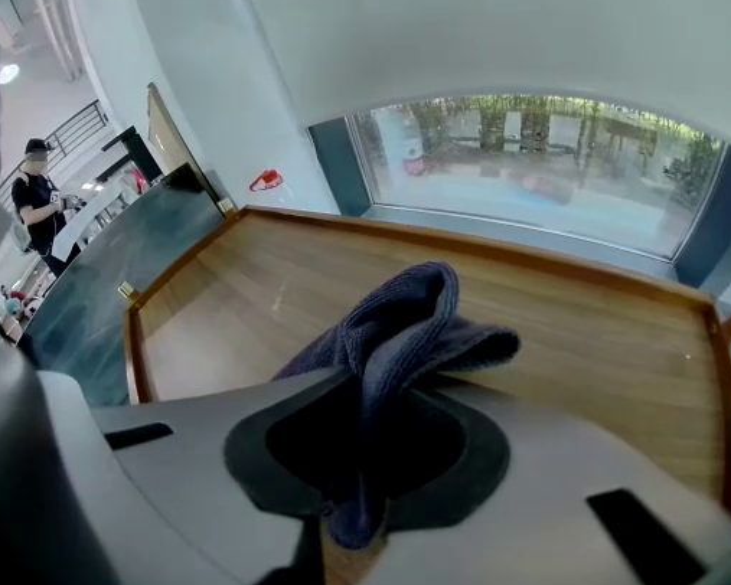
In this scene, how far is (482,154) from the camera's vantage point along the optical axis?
1.423ft

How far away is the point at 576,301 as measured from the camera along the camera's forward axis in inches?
4.54

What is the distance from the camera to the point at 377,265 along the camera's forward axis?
0.20 m

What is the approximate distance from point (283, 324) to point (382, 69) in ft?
1.19

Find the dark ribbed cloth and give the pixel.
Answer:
(401, 320)

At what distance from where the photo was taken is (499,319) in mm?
131

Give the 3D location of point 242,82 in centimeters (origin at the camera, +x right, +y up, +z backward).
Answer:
(-25.2, 40.1, -28.1)

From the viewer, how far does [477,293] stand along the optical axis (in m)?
0.15

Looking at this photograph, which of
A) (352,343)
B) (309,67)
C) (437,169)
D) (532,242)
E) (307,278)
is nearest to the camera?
(352,343)

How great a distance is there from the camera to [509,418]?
5.8 cm

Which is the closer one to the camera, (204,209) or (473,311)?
(473,311)

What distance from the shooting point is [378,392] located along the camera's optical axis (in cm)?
8.7

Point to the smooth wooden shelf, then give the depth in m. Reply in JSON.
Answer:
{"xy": [567, 335], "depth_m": 0.107}

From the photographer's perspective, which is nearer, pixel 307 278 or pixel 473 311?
pixel 473 311

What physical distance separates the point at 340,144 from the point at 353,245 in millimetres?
445

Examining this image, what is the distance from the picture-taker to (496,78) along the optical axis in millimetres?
153

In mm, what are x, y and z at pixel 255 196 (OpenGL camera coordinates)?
(-234, 196, -406)

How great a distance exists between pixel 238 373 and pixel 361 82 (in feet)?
1.37

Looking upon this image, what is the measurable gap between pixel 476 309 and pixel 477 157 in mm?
509
